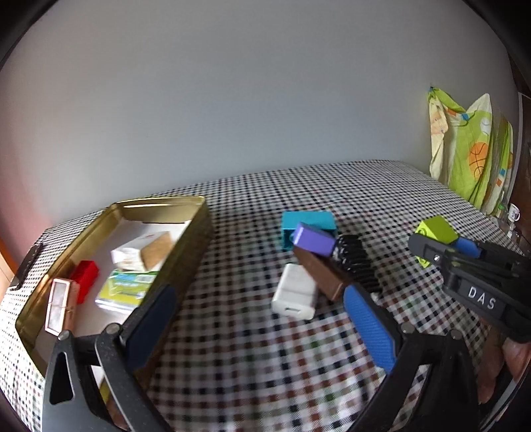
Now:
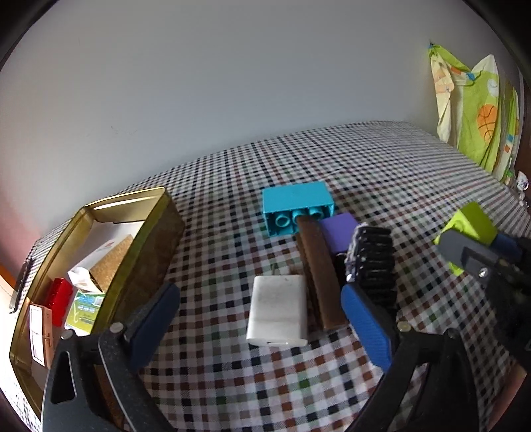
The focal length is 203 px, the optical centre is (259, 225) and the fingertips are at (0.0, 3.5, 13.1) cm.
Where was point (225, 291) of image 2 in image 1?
[251, 279]
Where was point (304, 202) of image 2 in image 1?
[315, 224]
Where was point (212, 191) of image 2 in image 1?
[235, 207]
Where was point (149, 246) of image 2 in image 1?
[192, 240]
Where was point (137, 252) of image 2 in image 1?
[184, 242]
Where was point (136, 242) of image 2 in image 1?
[184, 234]
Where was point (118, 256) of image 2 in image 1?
[160, 245]
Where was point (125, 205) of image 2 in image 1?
[159, 208]
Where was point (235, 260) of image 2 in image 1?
[259, 258]
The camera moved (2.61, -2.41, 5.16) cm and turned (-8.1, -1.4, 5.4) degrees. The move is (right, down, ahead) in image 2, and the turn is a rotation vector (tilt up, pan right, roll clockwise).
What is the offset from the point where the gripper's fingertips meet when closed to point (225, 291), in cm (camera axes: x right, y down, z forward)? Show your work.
Same point in image 1: (251, 279)
Lens distortion: small
Without the rotation = (251, 279) rotated by (8.1, 1.4, -5.4) degrees = (260, 249)
Disparity in y = 249 - 291 = -42 px
Pixels from centre = 249 - 225 = 24 px
Depth = (focal length * move down - pixels from centre * move ahead) / disparity = (203 * (-2.41) - 24 * 5.16) / (-42) = (-489.23 - 123.84) / (-42) = -613.07 / (-42) = 14.6 cm
Right of the camera: about -2.6 cm
Down from the camera: about 5.0 cm
From the fingertips = (right, down, depth) - fingertips = (-2.6, 5.0, 14.6) - (0.0, 3.5, 13.1) = (-2.6, 1.5, 1.5) cm
Between the fingers? no
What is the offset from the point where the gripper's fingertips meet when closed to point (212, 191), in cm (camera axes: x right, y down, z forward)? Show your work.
Same point in image 1: (235, 207)
Lens distortion: small
Without the rotation = (235, 207) rotated by (8.1, 1.4, -5.4) degrees = (237, 180)
Disparity in x = 237 - 212 = 25 px
Pixels from centre = 237 - 259 = -22 px
Depth = (focal length * move right - pixels from centre * move ahead) / disparity = (203 * 2.61 - (-22) * 5.16) / 25 = (529.83 - (-113.52)) / 25 = 643.35 / 25 = 25.7 cm
Right of the camera: about -6.3 cm
Down from the camera: about -4.5 cm
From the fingertips = (right, down, depth) - fingertips = (-6.3, -4.5, 25.7) - (0.0, 3.5, 13.1) = (-6.3, -8.0, 12.6) cm
Between the fingers? no
